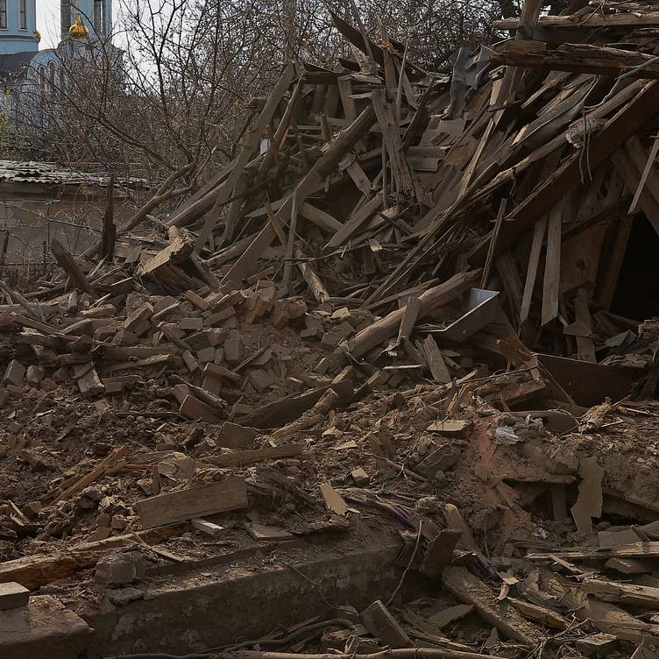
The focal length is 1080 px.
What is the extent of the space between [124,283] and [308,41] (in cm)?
1358

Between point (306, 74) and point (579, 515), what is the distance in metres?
7.52

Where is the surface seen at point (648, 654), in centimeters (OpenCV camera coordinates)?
(153, 156, 521)

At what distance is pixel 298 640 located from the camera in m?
5.43

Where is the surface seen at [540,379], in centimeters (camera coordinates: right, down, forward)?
(156, 37, 799)

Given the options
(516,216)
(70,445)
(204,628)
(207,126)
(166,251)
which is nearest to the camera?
(204,628)

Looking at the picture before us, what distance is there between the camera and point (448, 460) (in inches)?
274

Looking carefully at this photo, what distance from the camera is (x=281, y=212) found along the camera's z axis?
1162 cm

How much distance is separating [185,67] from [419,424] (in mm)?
15260

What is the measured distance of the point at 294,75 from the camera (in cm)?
1301

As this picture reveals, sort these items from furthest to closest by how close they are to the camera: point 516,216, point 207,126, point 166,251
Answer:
1. point 207,126
2. point 166,251
3. point 516,216

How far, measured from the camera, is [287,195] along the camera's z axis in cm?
1218

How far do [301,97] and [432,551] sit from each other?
808cm

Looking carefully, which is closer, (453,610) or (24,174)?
(453,610)

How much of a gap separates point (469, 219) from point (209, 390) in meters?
2.93

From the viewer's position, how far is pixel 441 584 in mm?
6036

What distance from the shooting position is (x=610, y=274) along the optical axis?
961 cm

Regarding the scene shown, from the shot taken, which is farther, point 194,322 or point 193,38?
point 193,38

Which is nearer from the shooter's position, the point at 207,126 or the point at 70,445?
the point at 70,445

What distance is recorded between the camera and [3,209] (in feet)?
73.0

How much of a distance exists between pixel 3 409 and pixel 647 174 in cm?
559

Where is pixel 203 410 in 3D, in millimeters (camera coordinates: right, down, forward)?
(-1007, 648, 8658)

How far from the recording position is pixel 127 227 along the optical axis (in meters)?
13.6
